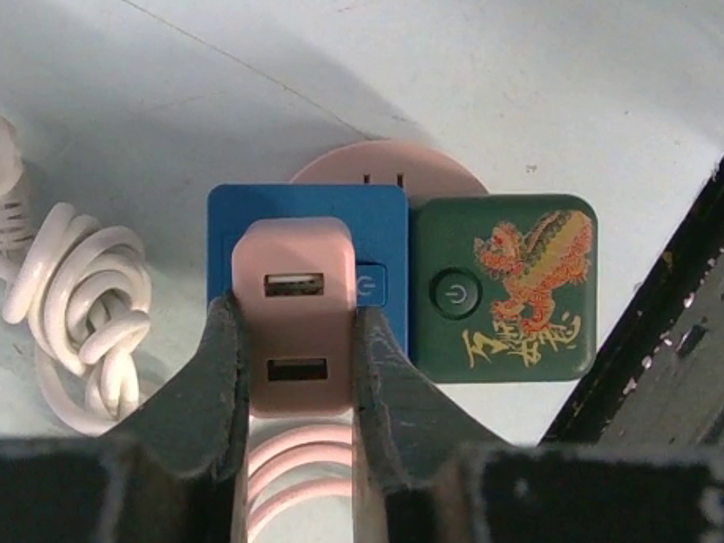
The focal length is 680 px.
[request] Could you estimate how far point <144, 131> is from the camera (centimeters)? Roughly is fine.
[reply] The depth is 27 cm.
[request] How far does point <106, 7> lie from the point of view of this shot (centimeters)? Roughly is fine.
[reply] Looks like 26 cm.
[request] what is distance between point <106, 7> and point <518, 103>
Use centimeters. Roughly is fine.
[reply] Just about 17 cm.
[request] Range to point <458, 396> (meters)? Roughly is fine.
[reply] 0.31 m, roughly.
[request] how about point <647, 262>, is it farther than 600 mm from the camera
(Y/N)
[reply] N
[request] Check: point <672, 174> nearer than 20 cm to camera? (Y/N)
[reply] N
